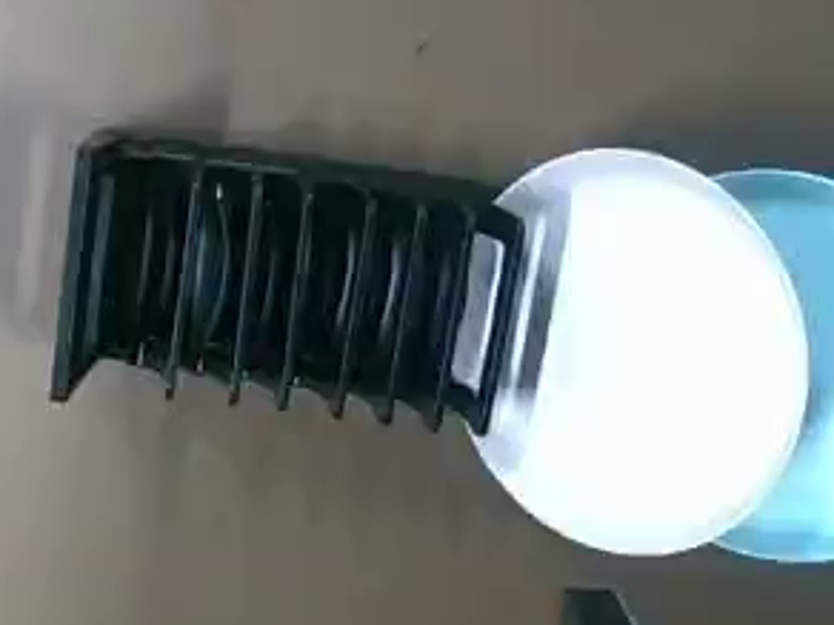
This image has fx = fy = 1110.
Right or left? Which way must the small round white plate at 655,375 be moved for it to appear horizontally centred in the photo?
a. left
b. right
a
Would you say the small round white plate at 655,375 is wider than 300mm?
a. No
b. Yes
a
